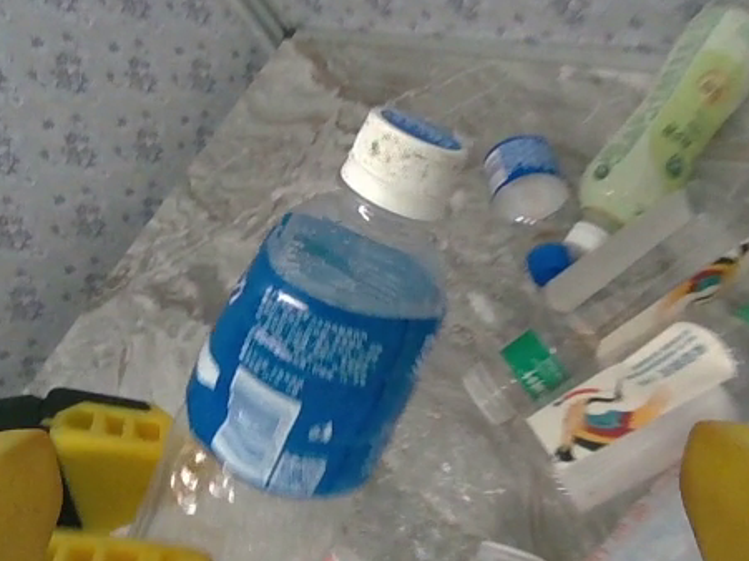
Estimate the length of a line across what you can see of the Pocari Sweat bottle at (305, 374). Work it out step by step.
True size: about 15.3 cm
Edge pixels: (214, 557), (430, 125)
Apparent size = sqrt((430 - 214)^2 + (557 - 125)^2) = 483 px
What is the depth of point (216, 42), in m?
0.845
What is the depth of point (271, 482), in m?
0.187
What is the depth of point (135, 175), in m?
0.799
